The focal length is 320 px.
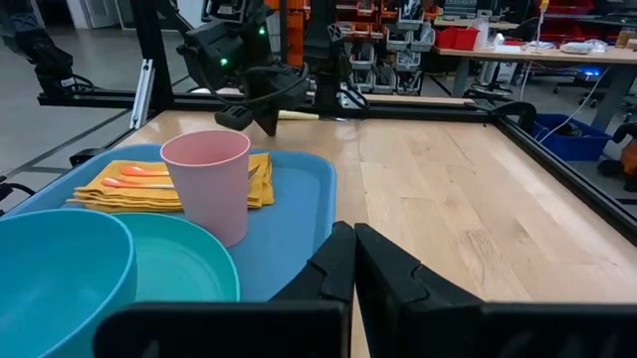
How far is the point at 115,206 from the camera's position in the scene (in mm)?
393

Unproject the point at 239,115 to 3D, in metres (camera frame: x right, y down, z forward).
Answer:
(-0.126, -0.103, 0.507)

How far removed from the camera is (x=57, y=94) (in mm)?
709

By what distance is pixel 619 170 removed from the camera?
86.23 inches

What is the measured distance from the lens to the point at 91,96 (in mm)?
735

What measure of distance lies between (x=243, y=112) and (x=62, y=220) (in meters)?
0.30

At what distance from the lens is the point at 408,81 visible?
2.25 m

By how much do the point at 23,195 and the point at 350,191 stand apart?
43.7 centimetres

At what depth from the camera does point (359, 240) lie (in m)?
0.09

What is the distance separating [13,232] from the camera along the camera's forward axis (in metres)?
0.25

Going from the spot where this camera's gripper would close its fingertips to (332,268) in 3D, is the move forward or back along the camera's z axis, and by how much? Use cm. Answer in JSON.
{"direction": "back", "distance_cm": 3.9}

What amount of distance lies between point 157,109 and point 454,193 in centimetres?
62.8

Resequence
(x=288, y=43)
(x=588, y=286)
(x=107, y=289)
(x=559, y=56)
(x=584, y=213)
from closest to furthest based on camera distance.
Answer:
(x=107, y=289), (x=588, y=286), (x=584, y=213), (x=559, y=56), (x=288, y=43)

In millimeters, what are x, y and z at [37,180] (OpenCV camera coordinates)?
(-1788, -7, 2026)

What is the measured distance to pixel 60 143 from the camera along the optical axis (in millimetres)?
2493

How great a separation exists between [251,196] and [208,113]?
1.219 ft

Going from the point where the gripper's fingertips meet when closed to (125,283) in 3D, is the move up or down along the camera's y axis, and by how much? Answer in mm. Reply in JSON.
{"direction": "down", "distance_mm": 47}

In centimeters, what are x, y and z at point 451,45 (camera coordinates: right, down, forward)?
(87.9, -91.0, 214.2)

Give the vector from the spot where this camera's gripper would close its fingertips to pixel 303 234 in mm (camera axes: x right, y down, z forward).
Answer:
(-30, 43, 269)

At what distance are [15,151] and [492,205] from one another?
10.326 ft

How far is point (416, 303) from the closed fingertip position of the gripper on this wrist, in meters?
0.05

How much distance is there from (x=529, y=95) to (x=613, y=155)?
49.88 inches

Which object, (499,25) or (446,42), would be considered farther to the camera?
(499,25)

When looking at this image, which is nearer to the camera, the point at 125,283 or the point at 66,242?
the point at 125,283

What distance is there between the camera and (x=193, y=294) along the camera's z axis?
0.936 ft

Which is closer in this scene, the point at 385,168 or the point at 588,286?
the point at 588,286

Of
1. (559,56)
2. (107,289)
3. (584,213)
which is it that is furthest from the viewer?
(559,56)
